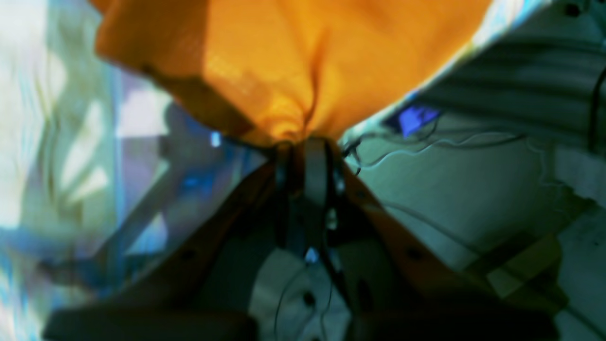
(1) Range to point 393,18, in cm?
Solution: 9.5 centimeters or so.
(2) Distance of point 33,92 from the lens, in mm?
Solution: Depth: 80 millimeters.
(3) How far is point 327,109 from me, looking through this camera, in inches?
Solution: About 4.0 inches from the camera.
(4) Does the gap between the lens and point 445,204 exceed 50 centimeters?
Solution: Yep
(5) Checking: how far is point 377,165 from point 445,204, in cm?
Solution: Approximately 49.3 centimeters.
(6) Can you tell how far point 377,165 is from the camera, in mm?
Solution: The depth is 1055 millimeters.
